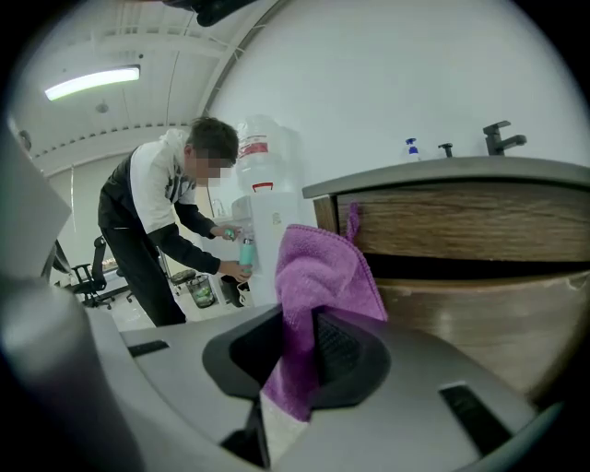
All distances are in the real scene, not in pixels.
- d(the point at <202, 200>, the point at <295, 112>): 231 cm
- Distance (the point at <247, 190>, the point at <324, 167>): 42 cm
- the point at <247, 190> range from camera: 73 cm
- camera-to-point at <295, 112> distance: 65 cm
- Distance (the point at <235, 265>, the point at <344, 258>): 66 cm
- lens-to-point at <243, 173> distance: 70 cm
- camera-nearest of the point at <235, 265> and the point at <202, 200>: The point at <235, 265>
